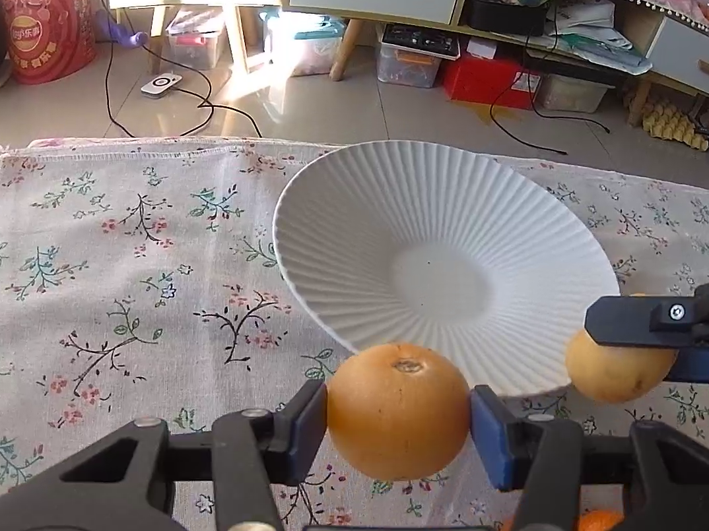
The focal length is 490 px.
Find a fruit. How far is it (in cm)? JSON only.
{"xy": [399, 407], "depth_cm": 14.3}
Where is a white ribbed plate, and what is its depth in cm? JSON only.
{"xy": [432, 247], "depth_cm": 32.9}
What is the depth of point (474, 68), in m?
1.103
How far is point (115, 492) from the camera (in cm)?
6.3
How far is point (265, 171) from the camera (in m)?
0.344
